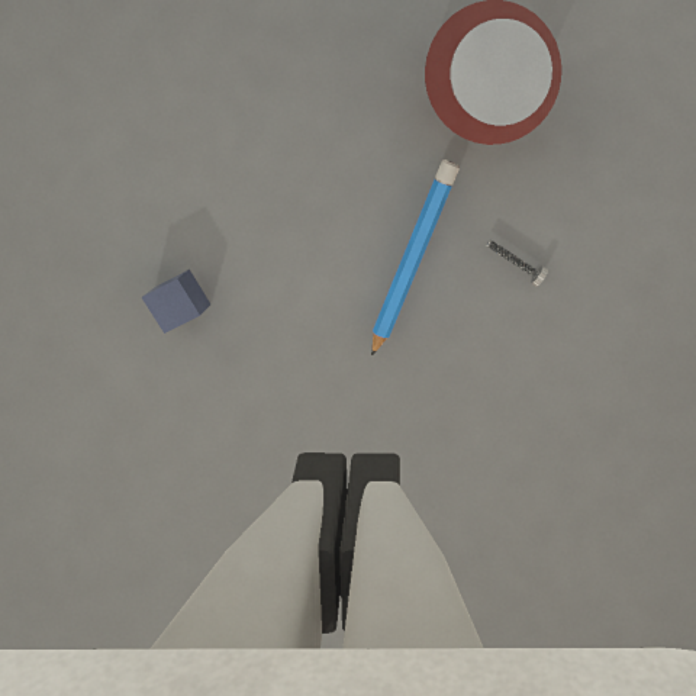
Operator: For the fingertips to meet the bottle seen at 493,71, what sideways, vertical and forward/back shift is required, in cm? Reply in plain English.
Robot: For the jaws to reach the bottle seen at 493,71, they need to travel 3.6 cm to the right, 6.0 cm up and 12.7 cm forward.
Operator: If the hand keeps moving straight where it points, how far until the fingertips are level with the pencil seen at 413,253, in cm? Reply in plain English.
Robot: Ignoring sideways offset, the pencil seen at 413,253 is ahead of the fingertips along the approach axis by 21.7 cm.
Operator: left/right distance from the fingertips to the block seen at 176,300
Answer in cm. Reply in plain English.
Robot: The arm's lateral step to align the jaws with the block seen at 176,300 is 9.2 cm to the left.
